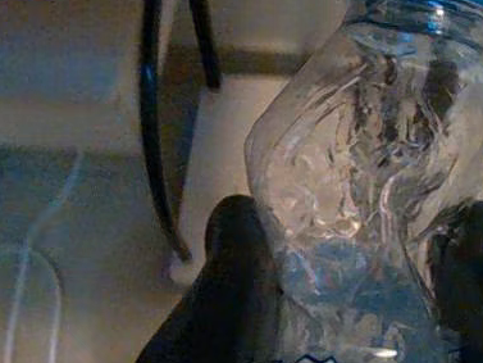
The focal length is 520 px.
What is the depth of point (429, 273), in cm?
8.8
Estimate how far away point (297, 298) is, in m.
0.084
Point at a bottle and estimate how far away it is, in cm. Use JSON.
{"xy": [370, 150], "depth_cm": 8.4}
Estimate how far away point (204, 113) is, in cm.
75.4
